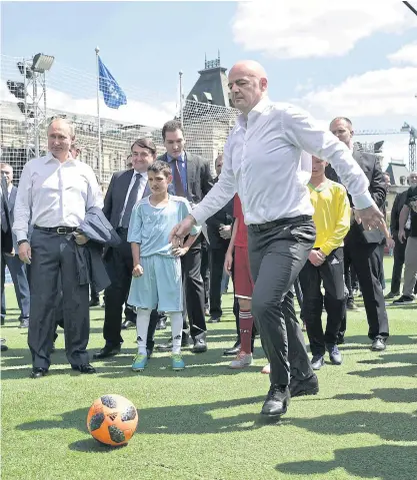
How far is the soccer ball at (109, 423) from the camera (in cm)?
383.2
